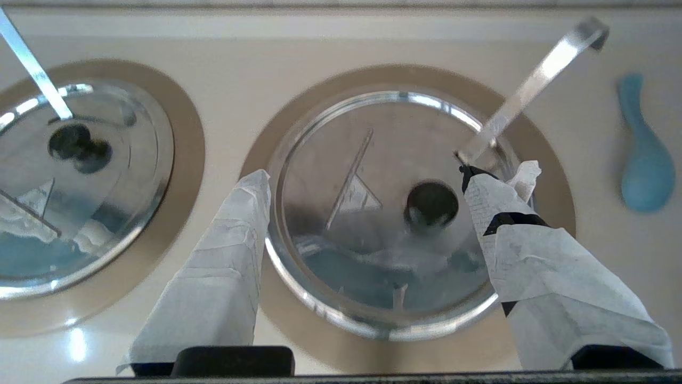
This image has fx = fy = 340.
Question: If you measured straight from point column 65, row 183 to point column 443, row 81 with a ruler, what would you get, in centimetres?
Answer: 42.0

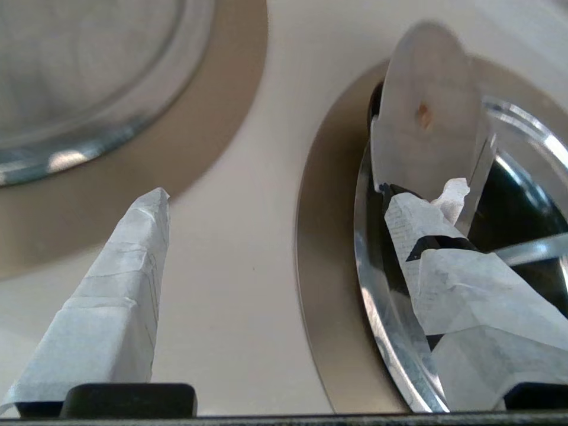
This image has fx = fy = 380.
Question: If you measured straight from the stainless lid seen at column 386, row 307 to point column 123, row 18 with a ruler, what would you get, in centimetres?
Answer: 19.5

